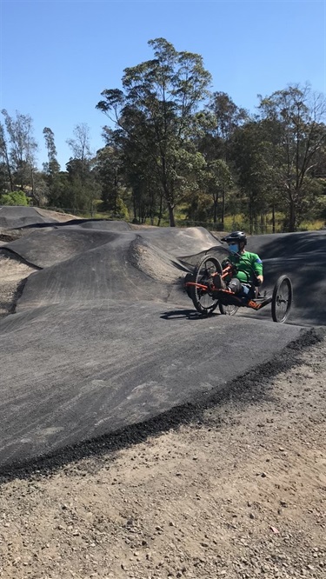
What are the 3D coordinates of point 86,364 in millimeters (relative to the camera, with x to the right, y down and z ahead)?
(-891, 876, 5535)

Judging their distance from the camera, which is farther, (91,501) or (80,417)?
(80,417)

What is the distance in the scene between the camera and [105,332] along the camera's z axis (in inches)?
272

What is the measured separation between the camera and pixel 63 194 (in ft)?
170

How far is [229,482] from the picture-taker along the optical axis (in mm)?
3443

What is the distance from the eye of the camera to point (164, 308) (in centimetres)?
821

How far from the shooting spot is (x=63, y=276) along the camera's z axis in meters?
12.3

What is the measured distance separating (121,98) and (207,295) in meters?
24.0

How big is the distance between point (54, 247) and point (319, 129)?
2409 centimetres

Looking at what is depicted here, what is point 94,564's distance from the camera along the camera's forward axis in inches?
105

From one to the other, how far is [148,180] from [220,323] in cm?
2474

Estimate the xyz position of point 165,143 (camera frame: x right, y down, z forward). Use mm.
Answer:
(157, -8843, 28688)

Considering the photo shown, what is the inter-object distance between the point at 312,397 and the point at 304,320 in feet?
14.6

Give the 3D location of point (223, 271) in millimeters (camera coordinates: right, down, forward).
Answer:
(992, -291, 7746)

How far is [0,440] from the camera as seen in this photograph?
3.90m

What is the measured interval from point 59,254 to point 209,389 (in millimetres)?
12286

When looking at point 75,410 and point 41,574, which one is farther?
point 75,410

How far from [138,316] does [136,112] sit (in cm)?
2426

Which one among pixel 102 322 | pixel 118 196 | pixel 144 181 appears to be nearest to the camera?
pixel 102 322

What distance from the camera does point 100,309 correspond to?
8.21 m

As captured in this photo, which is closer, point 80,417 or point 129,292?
point 80,417

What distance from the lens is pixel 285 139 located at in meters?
34.6

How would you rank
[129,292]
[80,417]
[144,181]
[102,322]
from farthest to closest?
[144,181] > [129,292] > [102,322] > [80,417]
